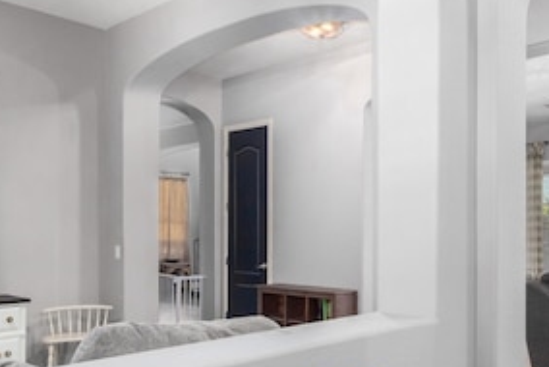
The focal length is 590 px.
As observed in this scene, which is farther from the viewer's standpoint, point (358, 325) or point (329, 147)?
point (329, 147)

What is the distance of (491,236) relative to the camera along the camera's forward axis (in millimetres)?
2465

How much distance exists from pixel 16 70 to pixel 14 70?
0.05 ft

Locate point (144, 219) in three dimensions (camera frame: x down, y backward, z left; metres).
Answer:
(0.31, -5.00, 1.03)

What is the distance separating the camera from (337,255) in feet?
16.7

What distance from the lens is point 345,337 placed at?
1955mm

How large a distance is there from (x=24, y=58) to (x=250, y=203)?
2.29 m

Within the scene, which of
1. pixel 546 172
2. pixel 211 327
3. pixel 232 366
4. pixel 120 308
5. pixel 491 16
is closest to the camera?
pixel 232 366

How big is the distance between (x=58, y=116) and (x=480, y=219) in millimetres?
3576

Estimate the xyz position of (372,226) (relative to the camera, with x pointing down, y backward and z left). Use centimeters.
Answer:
(35, -456, -78)

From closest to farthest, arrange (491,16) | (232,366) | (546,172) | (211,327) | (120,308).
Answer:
(232,366)
(211,327)
(491,16)
(120,308)
(546,172)

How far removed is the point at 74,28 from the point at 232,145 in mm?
1853

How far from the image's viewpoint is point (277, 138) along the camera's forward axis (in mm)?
5762

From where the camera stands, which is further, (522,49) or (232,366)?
(522,49)

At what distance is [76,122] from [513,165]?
3.60 meters

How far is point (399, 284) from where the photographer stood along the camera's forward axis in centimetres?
241

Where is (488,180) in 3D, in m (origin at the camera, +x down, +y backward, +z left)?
(-0.01, -2.48, -0.93)

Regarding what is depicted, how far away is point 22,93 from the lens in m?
4.76

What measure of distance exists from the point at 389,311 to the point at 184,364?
44.5 inches

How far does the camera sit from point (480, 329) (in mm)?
2483

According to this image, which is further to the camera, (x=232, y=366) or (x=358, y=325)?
(x=358, y=325)

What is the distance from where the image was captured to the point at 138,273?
493cm

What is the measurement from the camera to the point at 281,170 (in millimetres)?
5685
